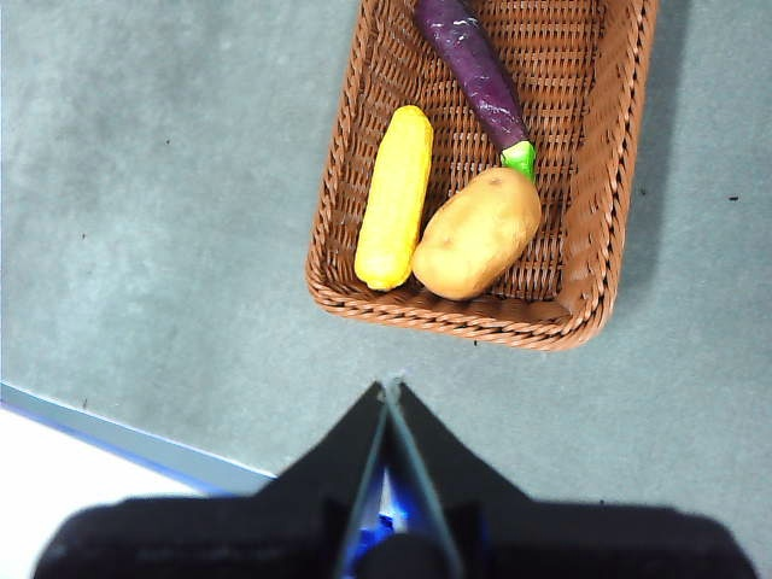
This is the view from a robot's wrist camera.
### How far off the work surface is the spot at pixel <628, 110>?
6.5 cm.

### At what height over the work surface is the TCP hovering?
24.9 cm.

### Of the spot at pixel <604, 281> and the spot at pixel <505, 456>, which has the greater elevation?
The spot at pixel <604, 281>.

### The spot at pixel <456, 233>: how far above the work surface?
7.0 cm.

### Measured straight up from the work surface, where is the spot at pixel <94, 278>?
0.0 cm.

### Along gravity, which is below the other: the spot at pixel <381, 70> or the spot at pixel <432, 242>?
The spot at pixel <381, 70>.

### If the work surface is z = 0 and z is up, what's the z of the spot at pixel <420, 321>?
6.5 cm.

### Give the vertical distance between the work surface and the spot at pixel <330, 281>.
5.6 cm.

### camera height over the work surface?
37.8 cm.

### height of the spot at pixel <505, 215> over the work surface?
6.7 cm.

